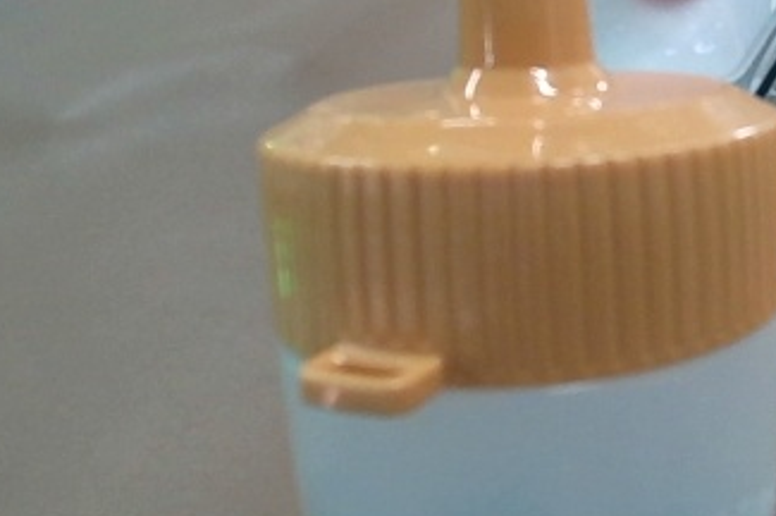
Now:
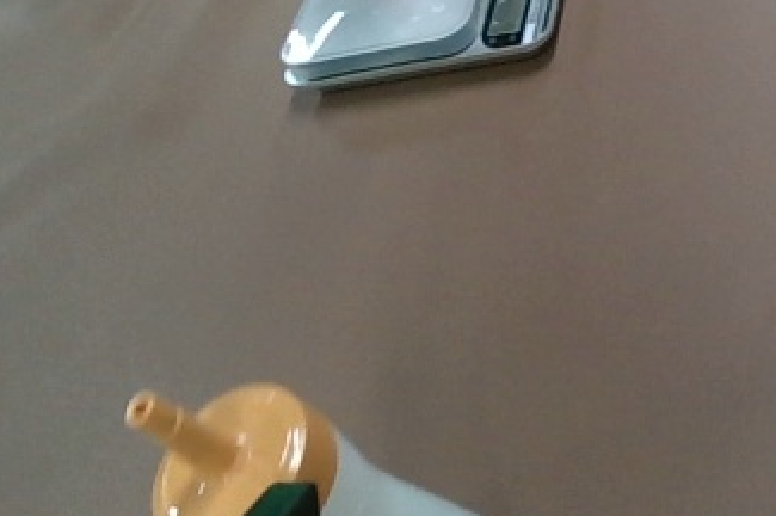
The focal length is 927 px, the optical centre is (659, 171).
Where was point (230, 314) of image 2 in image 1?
[273, 372]
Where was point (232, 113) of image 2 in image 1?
hidden
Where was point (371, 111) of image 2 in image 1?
hidden
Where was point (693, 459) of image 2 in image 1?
out of view
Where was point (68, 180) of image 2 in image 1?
[187, 109]
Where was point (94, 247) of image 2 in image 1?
[170, 204]
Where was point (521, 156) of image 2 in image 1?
hidden
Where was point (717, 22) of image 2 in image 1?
out of view
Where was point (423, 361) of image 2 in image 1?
out of view
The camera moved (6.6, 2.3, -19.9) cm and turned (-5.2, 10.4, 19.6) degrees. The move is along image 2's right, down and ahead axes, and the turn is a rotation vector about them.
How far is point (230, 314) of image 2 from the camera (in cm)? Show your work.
Match in image 1: (273, 372)
Lens distortion: small
Without the rotation = (273, 372) rotated by (5.2, -10.4, -19.6) degrees = (158, 455)
Shift in y = 455 − 314 = 141 px
Pixels from centre = 455 − 171 = 284 px
Depth = (focal length × move down − pixels from centre × move ahead) / shift = (927 × 2.3 − 284 × (-19.9)) / 141 = (2132.1 − (-5651.6)) / 141 = 7783.7 / 141 = 55.2 cm
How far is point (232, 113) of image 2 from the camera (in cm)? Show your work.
Match in image 1: hidden, so can't triangulate
Depth ≈ 67.7 cm
